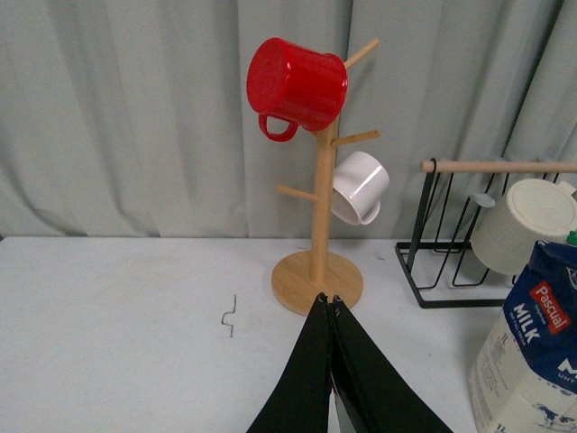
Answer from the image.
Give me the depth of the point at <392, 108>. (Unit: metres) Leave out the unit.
0.445
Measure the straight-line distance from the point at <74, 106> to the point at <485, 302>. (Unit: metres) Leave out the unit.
0.575
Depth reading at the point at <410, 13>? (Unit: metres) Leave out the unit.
0.382
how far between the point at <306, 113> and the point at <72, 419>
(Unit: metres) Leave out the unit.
0.361
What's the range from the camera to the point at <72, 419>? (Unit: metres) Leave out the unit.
0.337
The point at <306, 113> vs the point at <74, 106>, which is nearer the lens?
point at <306, 113>
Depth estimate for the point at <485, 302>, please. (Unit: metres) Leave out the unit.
0.472
